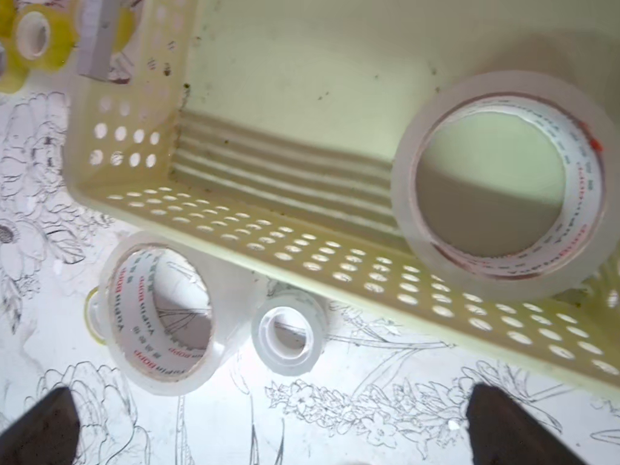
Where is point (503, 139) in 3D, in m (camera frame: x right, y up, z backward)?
(0.106, 0.050, -0.234)

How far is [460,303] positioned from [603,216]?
0.068 meters

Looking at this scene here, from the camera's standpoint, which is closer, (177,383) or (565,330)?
(565,330)

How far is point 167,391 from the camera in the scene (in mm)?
261

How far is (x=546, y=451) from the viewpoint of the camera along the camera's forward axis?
82 millimetres

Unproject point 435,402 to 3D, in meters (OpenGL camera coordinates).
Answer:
(0.073, -0.092, -0.265)

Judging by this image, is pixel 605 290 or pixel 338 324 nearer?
pixel 605 290

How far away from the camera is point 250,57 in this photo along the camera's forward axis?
0.267 metres

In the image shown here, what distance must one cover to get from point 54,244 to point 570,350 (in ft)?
1.172

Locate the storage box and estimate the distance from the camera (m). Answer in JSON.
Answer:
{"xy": [333, 259], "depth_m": 0.219}

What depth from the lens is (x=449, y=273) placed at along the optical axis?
207mm

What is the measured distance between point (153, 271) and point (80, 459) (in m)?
0.170

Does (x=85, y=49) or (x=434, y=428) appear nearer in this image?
(x=85, y=49)

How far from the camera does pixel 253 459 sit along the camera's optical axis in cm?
30.4

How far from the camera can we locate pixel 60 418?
0.298 feet

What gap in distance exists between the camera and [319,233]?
26.5 centimetres

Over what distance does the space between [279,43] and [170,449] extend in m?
0.290

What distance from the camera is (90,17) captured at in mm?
204
